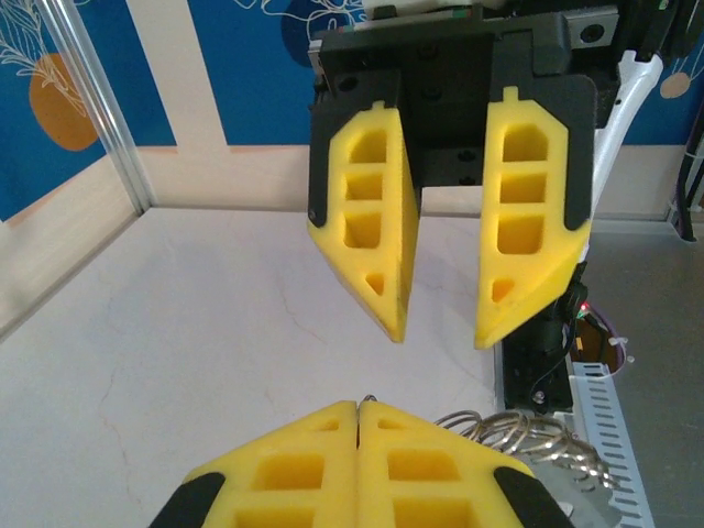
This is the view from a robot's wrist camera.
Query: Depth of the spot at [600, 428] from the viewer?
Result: around 44.2 cm
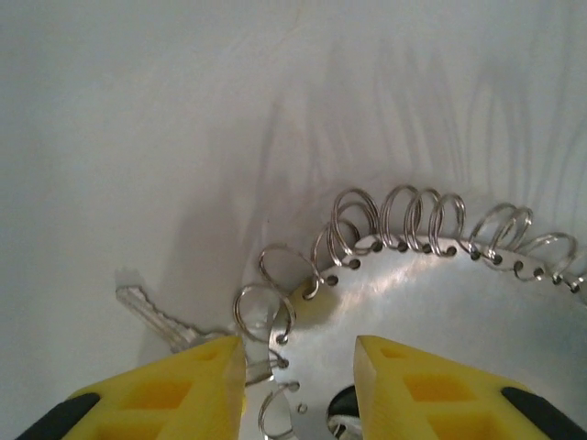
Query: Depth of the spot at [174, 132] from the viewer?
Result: around 11.7 cm
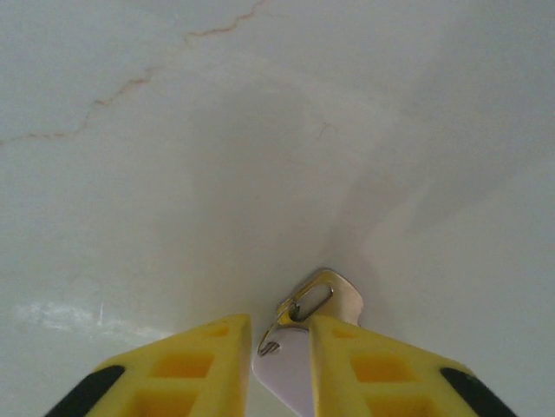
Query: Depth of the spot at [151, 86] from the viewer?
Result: around 8.7 cm
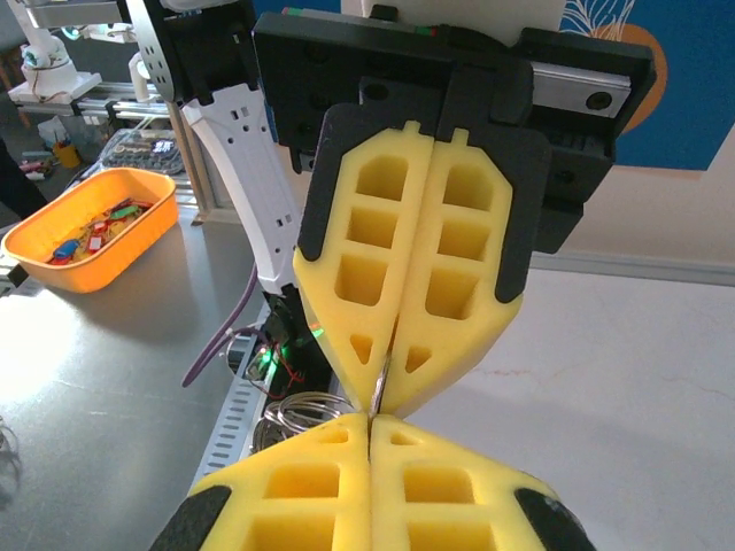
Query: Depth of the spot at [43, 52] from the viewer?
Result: around 103.8 cm
